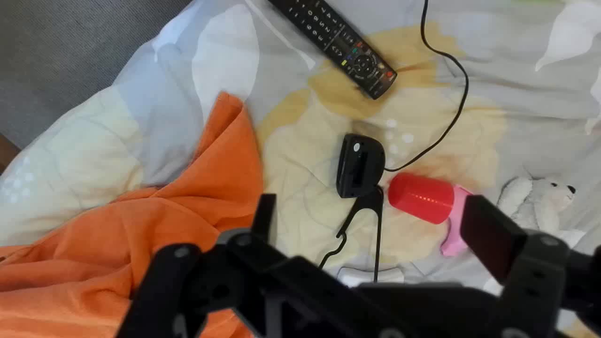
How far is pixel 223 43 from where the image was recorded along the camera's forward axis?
1.536ft

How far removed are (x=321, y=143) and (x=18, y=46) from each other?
1206 millimetres

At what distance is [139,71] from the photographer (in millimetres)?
486

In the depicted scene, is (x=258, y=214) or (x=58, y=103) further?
(x=58, y=103)

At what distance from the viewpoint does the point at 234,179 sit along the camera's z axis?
0.513 m

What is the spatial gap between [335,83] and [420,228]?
312 mm

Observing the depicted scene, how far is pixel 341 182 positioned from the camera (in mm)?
531

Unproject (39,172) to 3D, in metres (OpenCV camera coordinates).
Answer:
(-0.382, 0.002, 0.501)

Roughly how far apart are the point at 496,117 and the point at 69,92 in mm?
1336

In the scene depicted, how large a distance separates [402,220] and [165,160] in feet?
1.337

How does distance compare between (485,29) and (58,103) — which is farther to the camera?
(58,103)

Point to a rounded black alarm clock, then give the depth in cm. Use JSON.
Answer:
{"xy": [361, 166], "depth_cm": 52.8}

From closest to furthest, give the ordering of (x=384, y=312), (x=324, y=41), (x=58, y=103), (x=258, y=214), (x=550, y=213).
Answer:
(x=384, y=312), (x=258, y=214), (x=324, y=41), (x=550, y=213), (x=58, y=103)

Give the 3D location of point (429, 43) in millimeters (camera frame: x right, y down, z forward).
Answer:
(186, -186, 504)

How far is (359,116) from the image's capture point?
52.6 centimetres

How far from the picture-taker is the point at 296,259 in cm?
9.7

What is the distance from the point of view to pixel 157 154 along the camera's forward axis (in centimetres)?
50.1

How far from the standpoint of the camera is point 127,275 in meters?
0.420
